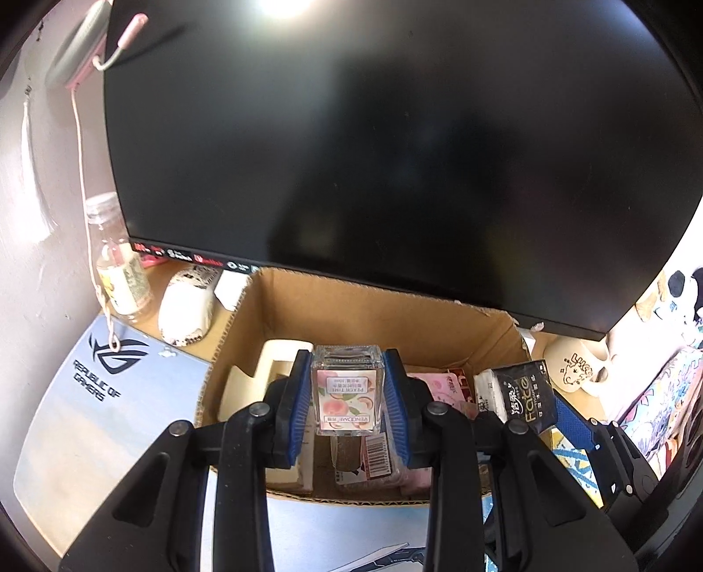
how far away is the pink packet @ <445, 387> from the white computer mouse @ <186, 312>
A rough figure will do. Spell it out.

two hundred sixty-eight millimetres

